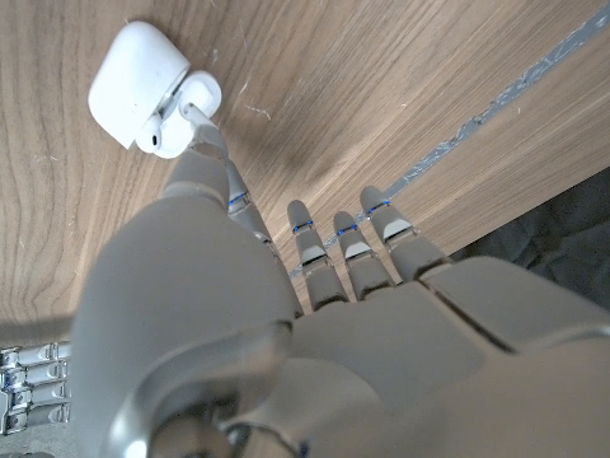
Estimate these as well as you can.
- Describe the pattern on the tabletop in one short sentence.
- The tabletop has a streaky brown wood-grain pattern.
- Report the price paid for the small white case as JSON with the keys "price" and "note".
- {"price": null, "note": "The price can't be told from the photo."}
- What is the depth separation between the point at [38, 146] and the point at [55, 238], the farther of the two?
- approx. 6 cm
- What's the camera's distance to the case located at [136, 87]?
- approx. 14 cm
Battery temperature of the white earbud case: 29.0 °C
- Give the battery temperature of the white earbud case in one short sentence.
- The battery temperature of the white earbud case is 29.0 °C.
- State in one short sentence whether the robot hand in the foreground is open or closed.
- The hand is partly closed, with its thumb and index finger drawn in near the white case while the other fingers are apart from them.
